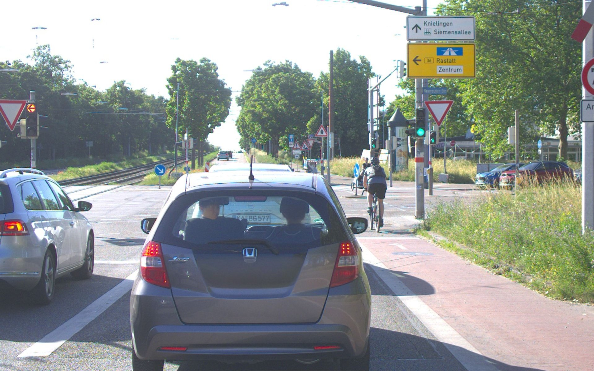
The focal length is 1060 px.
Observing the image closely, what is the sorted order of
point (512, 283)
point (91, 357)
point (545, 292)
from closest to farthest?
point (91, 357), point (545, 292), point (512, 283)

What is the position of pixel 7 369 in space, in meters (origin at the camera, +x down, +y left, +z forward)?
(1.43, 2.21, 8.13)

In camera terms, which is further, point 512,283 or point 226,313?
point 512,283

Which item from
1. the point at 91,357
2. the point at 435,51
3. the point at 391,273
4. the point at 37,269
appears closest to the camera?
the point at 91,357

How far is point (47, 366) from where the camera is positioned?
8.12m

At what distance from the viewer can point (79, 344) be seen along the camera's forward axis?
9157 millimetres

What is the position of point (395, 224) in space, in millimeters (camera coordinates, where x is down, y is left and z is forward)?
(1111, -2626, 27753)

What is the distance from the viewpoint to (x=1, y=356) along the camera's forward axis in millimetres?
8628

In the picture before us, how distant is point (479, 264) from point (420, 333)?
278 inches

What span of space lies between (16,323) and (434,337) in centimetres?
407

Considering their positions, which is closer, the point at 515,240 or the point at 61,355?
the point at 61,355

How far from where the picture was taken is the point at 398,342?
370 inches

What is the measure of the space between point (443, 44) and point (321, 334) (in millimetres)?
23835

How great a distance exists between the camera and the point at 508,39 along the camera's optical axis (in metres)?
74.7

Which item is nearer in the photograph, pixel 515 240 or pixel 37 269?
pixel 37 269

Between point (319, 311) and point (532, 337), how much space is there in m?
3.61

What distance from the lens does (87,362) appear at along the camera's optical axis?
837cm

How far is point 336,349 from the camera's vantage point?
6.86 metres

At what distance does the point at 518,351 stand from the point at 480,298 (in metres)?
3.82

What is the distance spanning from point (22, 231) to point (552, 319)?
18.2 feet

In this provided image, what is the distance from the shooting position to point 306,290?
22.5ft

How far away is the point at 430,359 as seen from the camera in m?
8.60

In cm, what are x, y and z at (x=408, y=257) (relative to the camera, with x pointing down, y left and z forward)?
(128, -194, 1815)
